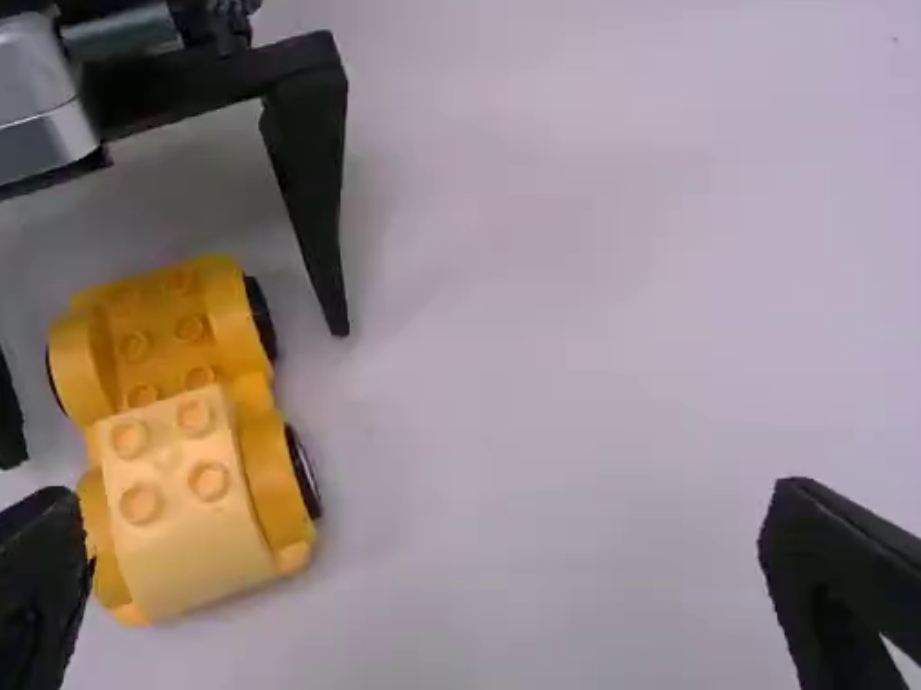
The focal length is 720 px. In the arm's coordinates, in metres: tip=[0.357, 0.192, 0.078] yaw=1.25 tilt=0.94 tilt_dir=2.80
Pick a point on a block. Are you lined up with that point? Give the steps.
Block: at (175, 516)
Going straight down, the gripper lands at: (416, 581)
Offset right in the image ≈ -0.056 m
Offset up in the image ≈ 0.011 m
Image right, in the arm's axes = (cos(yaw), sin(yaw)) = (cos(1.25), sin(1.25)) = (0.315, 0.949)
Image up, in the arm's axes = (-sin(yaw), cos(yaw)) = (-0.949, 0.315)
Move = offset right × image right + offset up × image up = -0.056 × (0.315, 0.949) + 0.011 × (-0.949, 0.315) = (-0.028, -0.050) m
Target = tip + move = (0.357, 0.192) + (-0.028, -0.050) = (0.329, 0.142) m
Distance to move = √((-0.028)² + (-0.050)²) = 0.057 m
Lined up (within 0.02 m)? 0.057 ≥ 0.02, so no
